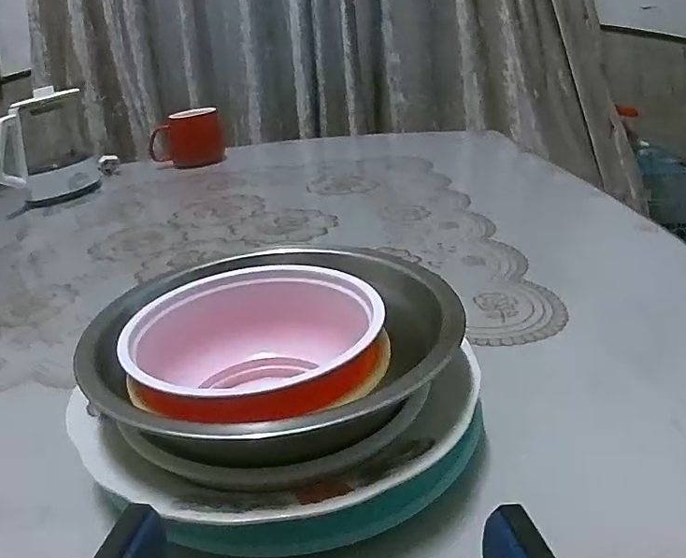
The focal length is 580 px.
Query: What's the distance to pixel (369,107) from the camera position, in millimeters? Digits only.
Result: 2059
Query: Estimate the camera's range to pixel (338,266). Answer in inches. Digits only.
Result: 12.6
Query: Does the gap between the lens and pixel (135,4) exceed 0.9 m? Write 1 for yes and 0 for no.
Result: 1
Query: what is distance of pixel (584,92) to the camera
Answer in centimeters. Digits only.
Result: 176.3
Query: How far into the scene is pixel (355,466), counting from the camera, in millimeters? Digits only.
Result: 219
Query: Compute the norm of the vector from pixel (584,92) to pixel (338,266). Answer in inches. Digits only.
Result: 70.1
